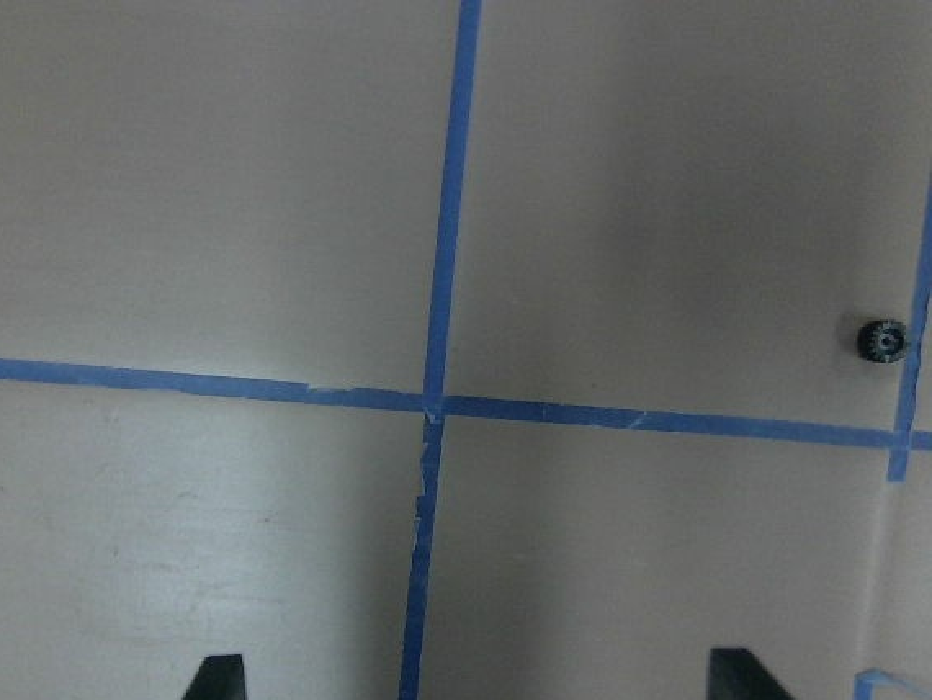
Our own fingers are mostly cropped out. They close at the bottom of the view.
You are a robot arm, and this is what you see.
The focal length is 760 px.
From the current fingertip position, the small dark bearing gear located at <883, 336> is reached by moving 8.7 inches to the right, 2.4 inches up and 9.0 inches forward.
